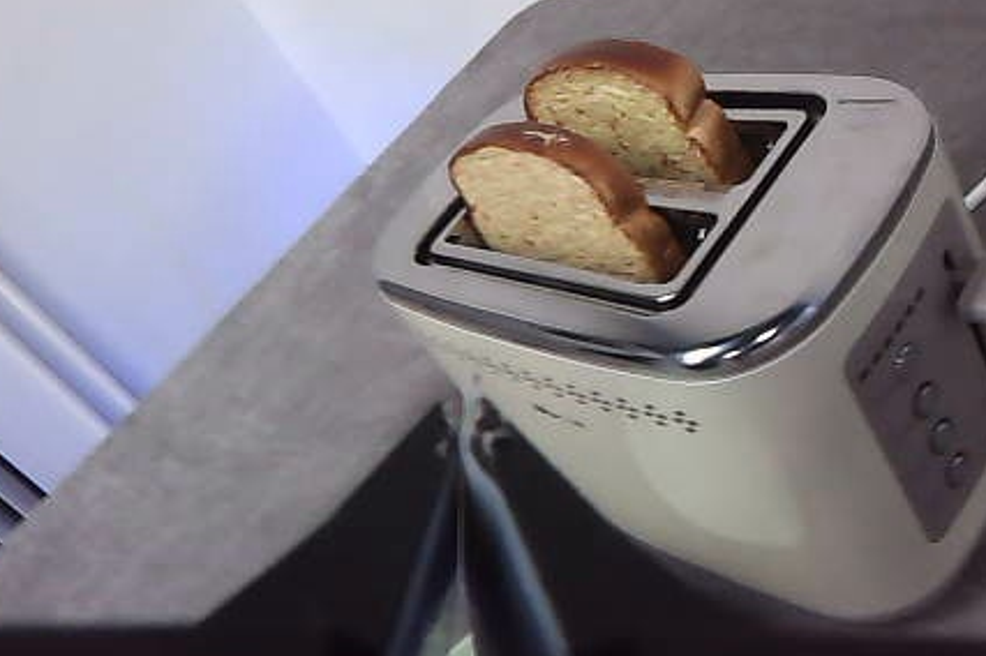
Question: Would cropping away the left half of this picture keep the toaster in view?
Answer: yes

Question: To centre the toaster, which direction would be productive to pan, left or right?
Answer: right

